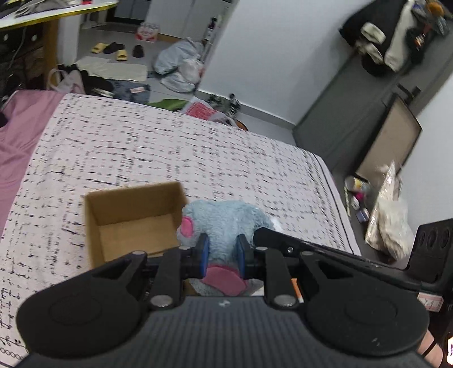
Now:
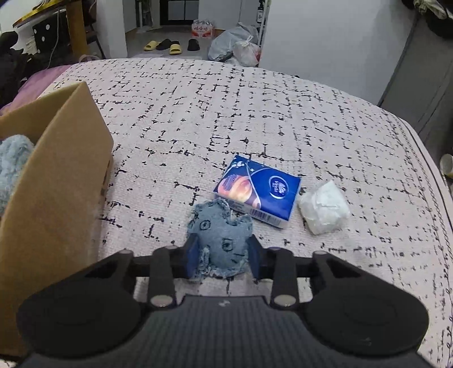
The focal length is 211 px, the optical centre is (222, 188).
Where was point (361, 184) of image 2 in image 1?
[287, 212]
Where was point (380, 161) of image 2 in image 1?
[298, 195]
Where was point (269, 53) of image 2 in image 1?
[213, 73]
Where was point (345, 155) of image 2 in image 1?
[278, 195]
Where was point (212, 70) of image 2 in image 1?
[196, 129]
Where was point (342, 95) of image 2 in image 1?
[277, 147]
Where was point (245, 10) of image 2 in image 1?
[192, 18]
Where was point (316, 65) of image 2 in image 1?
[251, 86]
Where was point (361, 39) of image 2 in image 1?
[297, 67]
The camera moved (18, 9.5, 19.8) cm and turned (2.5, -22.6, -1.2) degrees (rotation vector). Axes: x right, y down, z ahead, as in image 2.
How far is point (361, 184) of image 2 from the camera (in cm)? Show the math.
Match in image 1: (287, 212)
Lens distortion: too large to triangulate
Estimated depth: about 23.6 cm
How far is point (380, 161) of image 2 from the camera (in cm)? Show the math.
Match in image 1: (298, 195)
Lens distortion: too large to triangulate
Estimated depth: about 26.8 cm
